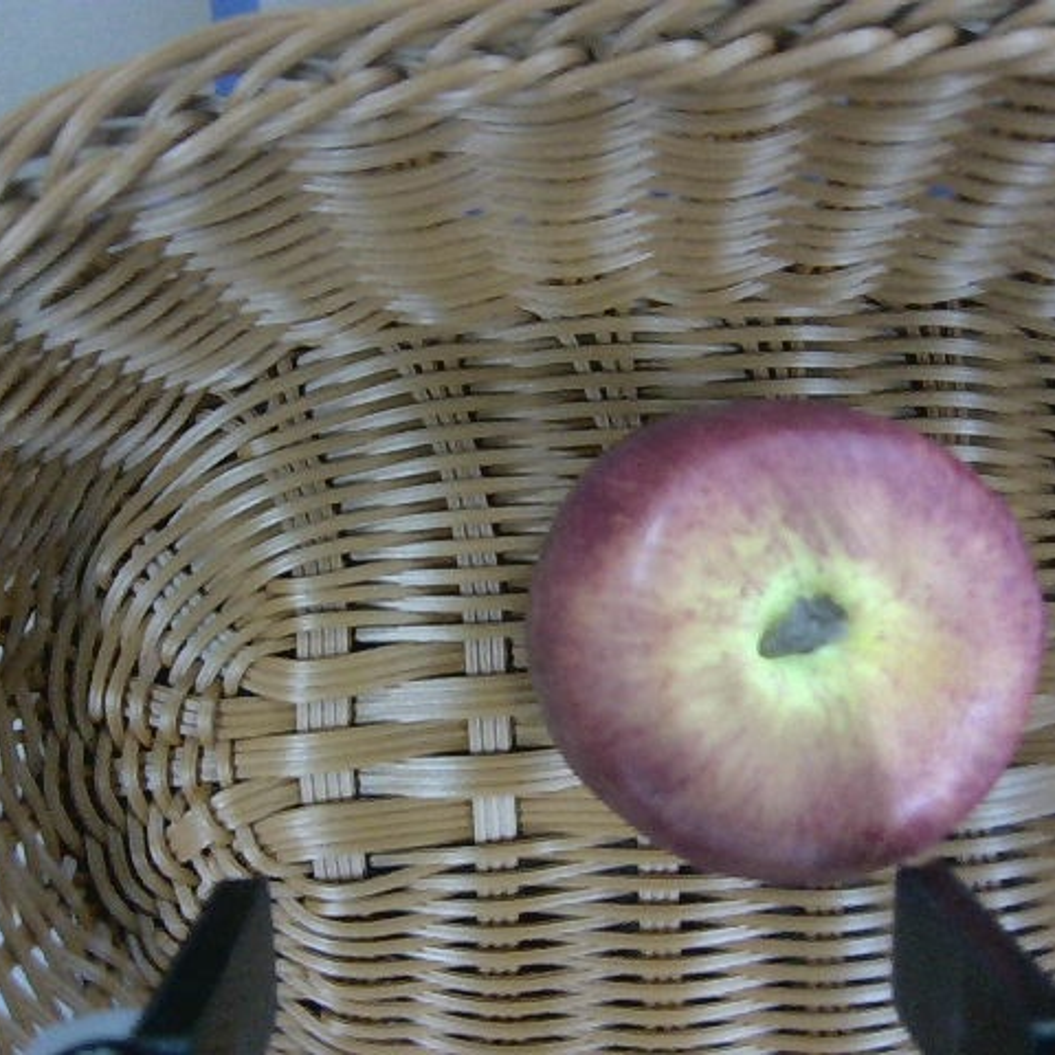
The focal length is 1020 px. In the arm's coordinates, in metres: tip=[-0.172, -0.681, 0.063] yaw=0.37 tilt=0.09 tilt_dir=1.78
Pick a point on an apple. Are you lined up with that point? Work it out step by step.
Apple: pixel (787, 616)
Spot straight below the gripper: (560, 820)
Gap right in the image ≈ 0.027 m
Gap up in the image ≈ 0.047 m
Image right, in the arm's axes = (cos(yaw), sin(yaw)) = (cos(0.37), sin(0.37)) = (0.932, 0.362)
Image up, in the arm's axes = (-sin(yaw), cos(yaw)) = (-0.362, 0.932)
Move = gap right × image right + gap up × image up = 0.027 × (0.932, 0.362) + 0.047 × (-0.362, 0.932) = (0.008, 0.054) m
Target = tip + move = (-0.172, -0.681) + (0.008, 0.054) = (-0.164, -0.627) m
Distance to move = √(0.008² + 0.054²) = 0.055 m
Lined up (within 0.02 m)? 0.055 ≥ 0.02, so no
